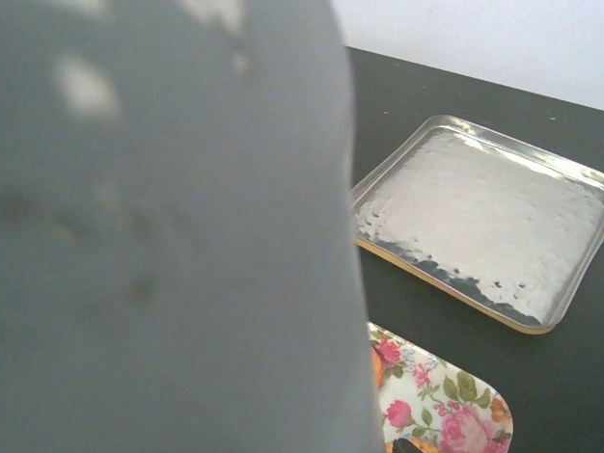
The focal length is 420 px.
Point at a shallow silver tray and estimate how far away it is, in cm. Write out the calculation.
Position in the image: (485, 214)
Edge pixels: (385, 159), (587, 265)
Span in pixels = sqrt((587 - 385)^2 + (265 - 159)^2) = 228 px
True span ≈ 18.6 cm
Distance from the camera = focal length * true span / span in pixels = 420 * 18.6 / 228 = 34.3 cm
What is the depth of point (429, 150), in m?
0.404
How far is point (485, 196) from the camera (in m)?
0.356
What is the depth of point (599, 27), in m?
0.413
